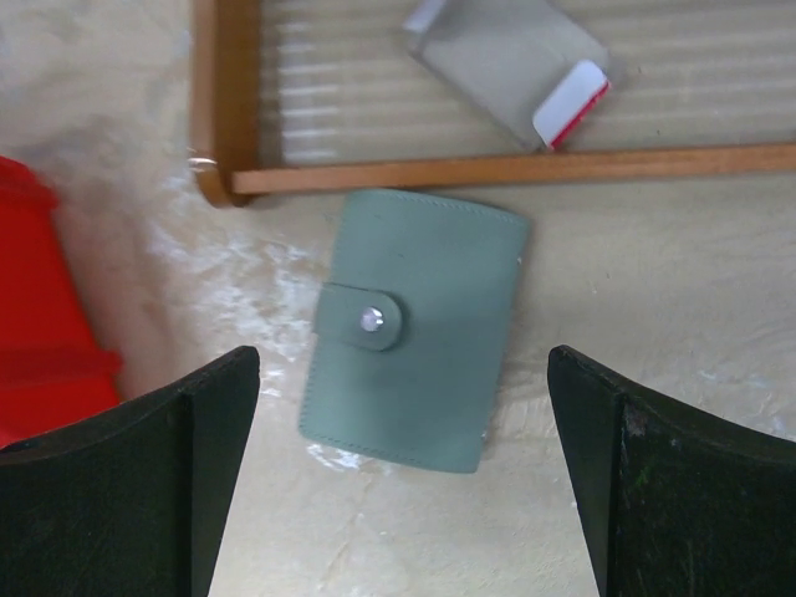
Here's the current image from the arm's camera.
Input: Let me know the depth of the card holder. In mm, please. Number only.
Output: 194
Input: Before I do anything, I need to know how wide the card holder is. In mm, please. Number only.
Output: 78
